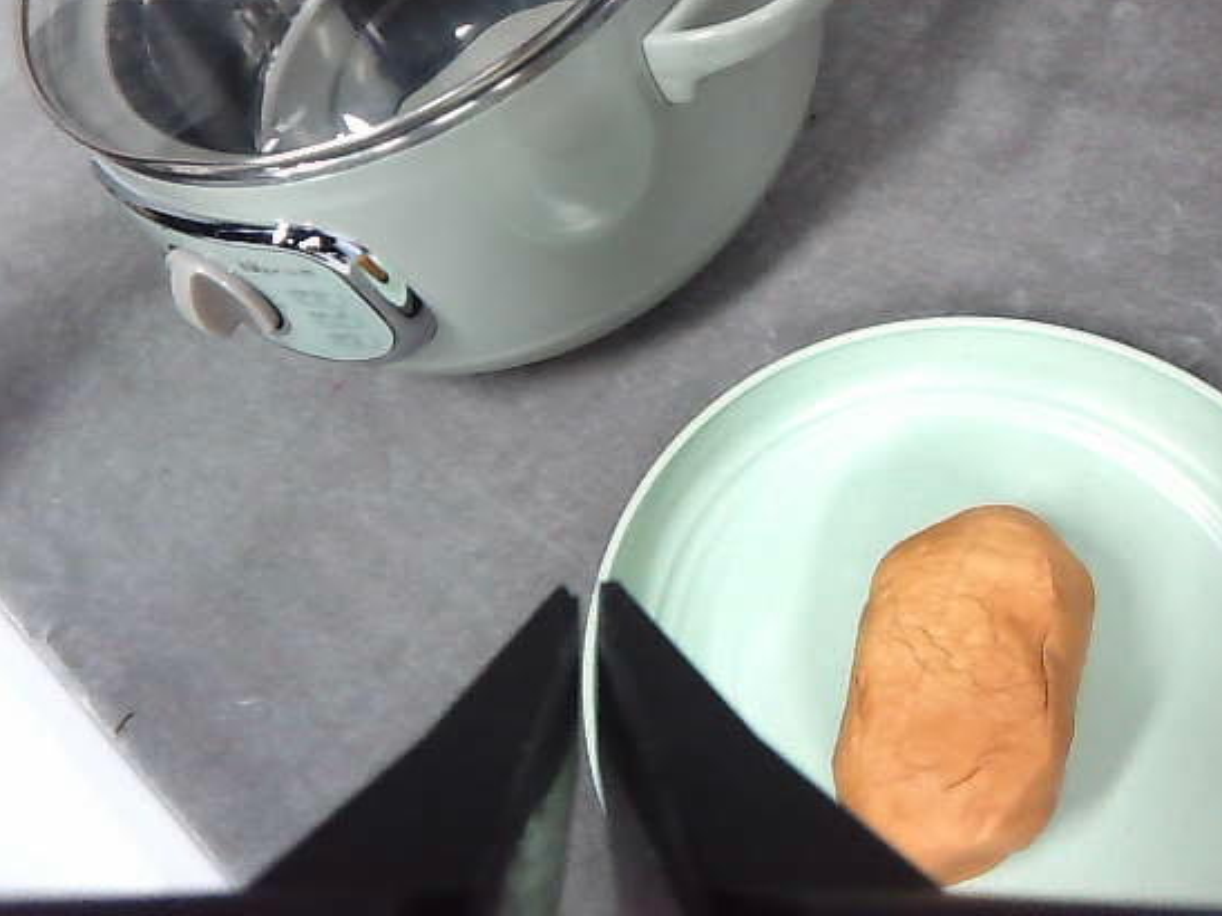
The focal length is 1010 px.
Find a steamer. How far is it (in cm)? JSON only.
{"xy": [523, 159], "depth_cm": 26.3}
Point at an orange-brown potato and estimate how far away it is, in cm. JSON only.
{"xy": [968, 684], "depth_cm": 22.6}
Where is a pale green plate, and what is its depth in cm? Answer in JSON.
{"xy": [789, 514], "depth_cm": 31.2}
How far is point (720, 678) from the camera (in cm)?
30.0
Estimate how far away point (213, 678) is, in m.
0.36
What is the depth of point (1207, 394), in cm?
26.6
